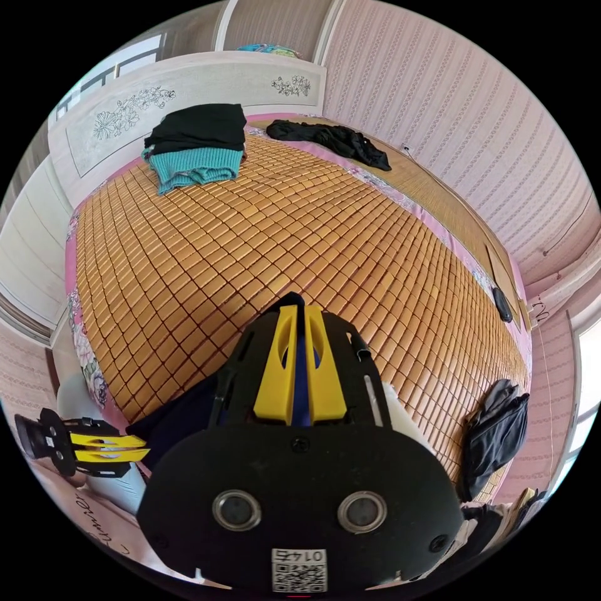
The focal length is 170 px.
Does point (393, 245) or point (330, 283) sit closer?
point (330, 283)

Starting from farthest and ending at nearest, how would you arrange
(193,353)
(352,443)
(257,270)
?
(257,270) → (193,353) → (352,443)

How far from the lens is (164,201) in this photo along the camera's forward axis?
320 mm

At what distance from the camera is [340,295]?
0.293 m

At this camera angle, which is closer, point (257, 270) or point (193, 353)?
point (193, 353)

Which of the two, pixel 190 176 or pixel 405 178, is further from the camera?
pixel 405 178

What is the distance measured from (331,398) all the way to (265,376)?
2.9 centimetres

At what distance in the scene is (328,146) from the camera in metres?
0.593

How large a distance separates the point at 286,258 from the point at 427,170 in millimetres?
1486

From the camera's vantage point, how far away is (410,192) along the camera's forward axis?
22.48 inches

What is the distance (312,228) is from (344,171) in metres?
0.366

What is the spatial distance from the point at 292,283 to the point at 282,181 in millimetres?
308

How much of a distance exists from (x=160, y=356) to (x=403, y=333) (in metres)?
0.399

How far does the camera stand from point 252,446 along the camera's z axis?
4.2 cm

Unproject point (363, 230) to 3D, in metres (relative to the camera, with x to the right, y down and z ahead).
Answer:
(0.147, -0.174, 0.377)

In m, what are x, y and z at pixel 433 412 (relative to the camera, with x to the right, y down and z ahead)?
(0.244, 0.198, 0.231)

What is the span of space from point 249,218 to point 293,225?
0.303ft

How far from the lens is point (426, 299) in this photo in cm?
32.5

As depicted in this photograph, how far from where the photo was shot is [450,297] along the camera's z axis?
34.4 centimetres

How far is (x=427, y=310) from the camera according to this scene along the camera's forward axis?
0.314 metres

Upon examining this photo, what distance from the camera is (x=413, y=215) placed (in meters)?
0.466

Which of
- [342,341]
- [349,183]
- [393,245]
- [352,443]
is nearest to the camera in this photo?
[352,443]

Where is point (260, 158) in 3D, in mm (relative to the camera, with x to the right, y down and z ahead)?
(-133, -483, 458)
